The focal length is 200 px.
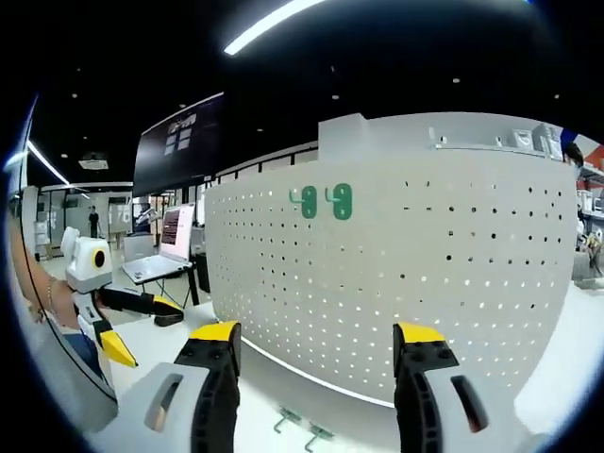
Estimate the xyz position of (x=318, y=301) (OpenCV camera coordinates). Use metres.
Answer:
(0.008, 0.101, 0.277)

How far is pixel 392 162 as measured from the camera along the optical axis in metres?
0.20

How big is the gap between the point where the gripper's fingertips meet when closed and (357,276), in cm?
12.1

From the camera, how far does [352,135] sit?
104.68 inches

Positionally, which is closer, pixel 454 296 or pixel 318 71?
pixel 454 296

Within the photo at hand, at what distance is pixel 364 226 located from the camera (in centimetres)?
23.1

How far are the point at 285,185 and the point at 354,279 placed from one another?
0.17 meters

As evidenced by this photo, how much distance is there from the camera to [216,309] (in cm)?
48.1

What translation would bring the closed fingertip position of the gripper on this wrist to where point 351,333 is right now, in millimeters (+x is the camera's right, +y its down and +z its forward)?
(42, 86, 121)

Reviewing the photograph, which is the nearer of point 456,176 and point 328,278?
point 456,176

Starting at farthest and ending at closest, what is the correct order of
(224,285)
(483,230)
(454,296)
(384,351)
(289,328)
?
(224,285) > (289,328) > (384,351) > (454,296) > (483,230)

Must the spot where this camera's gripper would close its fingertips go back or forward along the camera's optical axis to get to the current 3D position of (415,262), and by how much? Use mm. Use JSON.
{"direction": "forward", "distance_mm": 71}

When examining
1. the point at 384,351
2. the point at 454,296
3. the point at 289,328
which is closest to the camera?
the point at 454,296

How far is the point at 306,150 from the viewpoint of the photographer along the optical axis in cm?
363.2

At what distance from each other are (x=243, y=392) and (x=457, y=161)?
0.46 m

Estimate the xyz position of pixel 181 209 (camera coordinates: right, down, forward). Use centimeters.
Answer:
(-58.0, -10.1, 73.9)

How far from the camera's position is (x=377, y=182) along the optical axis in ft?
0.71

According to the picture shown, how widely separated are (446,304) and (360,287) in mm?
110

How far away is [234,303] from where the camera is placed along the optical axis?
414 mm

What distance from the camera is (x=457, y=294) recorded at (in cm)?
17.0

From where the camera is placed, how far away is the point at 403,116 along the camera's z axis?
230.6cm

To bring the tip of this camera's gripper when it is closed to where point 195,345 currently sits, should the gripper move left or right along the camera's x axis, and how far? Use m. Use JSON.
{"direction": "left", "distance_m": 0.059}

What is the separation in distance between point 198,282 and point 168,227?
1855 millimetres

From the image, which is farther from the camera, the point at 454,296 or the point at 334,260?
the point at 334,260

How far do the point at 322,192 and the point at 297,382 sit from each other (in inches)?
13.12

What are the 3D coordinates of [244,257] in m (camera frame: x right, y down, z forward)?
(-0.133, 0.049, 0.371)

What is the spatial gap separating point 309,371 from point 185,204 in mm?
787
